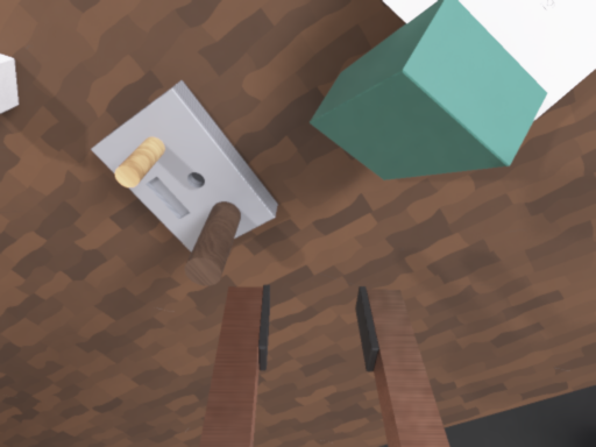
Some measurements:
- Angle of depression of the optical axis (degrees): 56 degrees
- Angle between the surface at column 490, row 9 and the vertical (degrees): 90 degrees
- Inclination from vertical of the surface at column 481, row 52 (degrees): 51 degrees
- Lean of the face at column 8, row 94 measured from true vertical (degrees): 0 degrees
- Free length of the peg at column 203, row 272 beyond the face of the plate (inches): 2in
